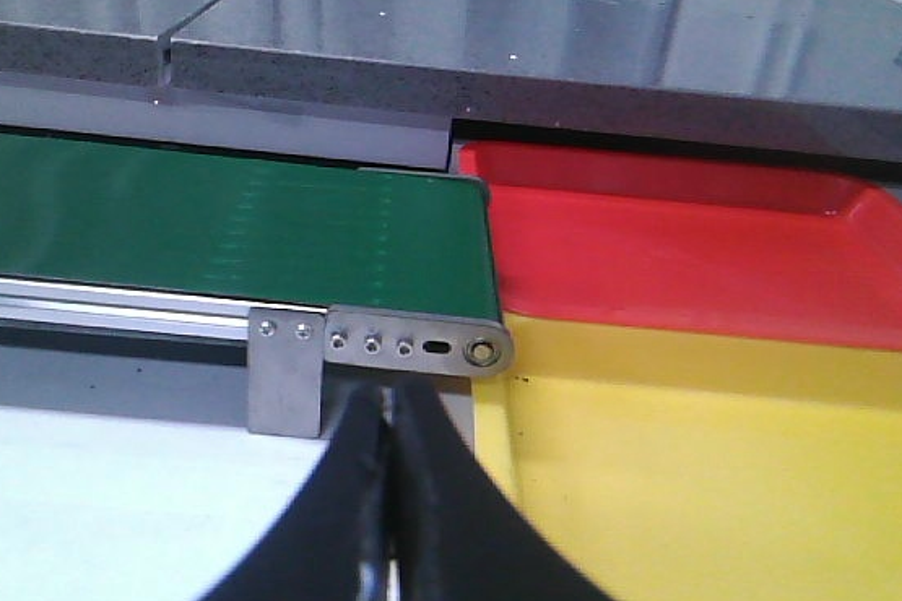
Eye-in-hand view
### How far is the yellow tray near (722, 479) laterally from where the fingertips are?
5.7 in to the right.

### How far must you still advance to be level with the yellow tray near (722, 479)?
7.9 in.

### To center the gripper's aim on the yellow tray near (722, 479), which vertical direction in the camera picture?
Down.

